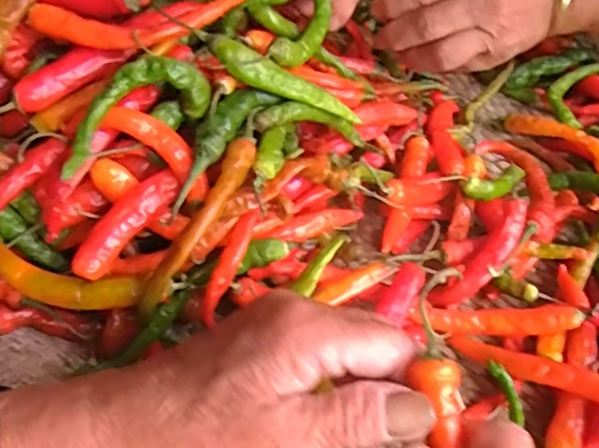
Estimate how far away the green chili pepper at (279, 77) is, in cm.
29.4
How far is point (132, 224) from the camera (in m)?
0.27
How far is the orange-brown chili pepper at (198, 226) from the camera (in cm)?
27.1
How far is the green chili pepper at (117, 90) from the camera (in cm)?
26.4
